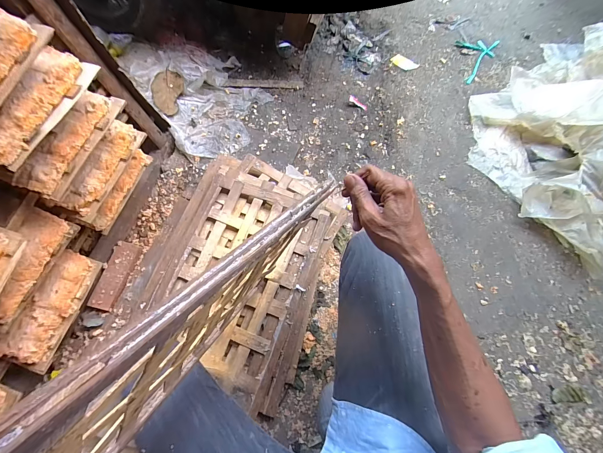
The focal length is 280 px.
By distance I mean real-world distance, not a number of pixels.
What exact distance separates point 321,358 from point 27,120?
2.416ft

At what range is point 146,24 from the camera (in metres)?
0.889

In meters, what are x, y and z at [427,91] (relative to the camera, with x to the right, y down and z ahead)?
(0.459, -0.490, 1.010)

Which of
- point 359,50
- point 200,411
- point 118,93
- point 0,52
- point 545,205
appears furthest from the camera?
point 359,50

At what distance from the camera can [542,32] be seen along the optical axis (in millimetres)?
1136

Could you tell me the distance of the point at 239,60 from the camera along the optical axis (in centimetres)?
95.0

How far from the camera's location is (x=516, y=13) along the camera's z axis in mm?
1155

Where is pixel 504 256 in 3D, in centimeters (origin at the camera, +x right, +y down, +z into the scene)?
(57.8, 8.5, 79.1)

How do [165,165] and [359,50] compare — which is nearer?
[165,165]

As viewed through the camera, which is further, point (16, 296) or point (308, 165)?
point (308, 165)

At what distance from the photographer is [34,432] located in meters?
0.102

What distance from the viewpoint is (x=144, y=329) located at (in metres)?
0.147

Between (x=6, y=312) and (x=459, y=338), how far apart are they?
737 mm

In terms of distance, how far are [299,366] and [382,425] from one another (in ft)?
1.053

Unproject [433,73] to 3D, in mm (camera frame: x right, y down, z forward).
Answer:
(497, -576, 1049)

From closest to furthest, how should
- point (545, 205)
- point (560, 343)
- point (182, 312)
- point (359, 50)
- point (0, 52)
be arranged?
1. point (182, 312)
2. point (0, 52)
3. point (560, 343)
4. point (545, 205)
5. point (359, 50)

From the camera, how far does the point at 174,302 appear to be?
0.165 meters

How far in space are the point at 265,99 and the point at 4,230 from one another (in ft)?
2.400

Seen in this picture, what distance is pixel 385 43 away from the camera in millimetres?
1079

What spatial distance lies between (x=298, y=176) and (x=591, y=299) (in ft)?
2.813

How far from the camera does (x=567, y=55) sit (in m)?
1.043

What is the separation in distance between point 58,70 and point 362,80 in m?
0.869
